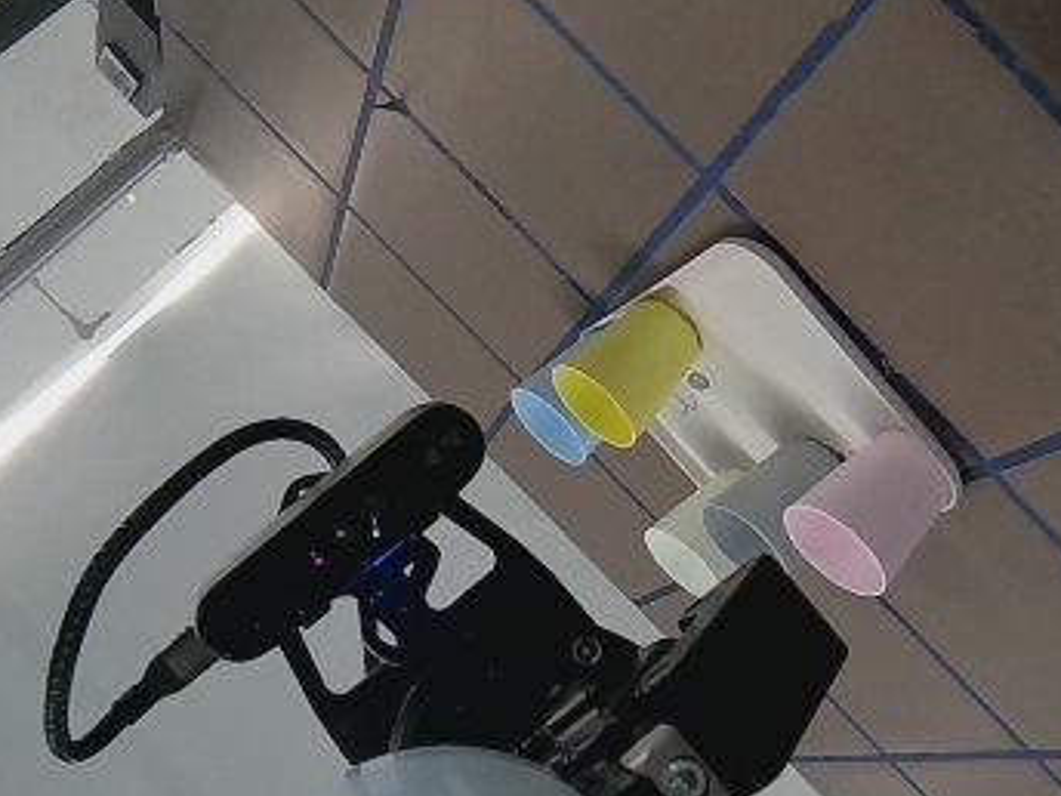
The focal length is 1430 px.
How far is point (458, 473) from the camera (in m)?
0.355
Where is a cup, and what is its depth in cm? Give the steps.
Position in the image: (615, 377)
Edge pixels: (577, 420), (684, 313)
Apparent span = sqrt((684 - 577)^2 + (420 - 313)^2) = 151 px
Actual span ≈ 10.3 cm
Distance from the camera = focal length * actual span / apparent span = 1430 * 10.3 / 151 = 97.5 cm
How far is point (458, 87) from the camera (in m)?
0.983
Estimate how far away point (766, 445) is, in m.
1.031
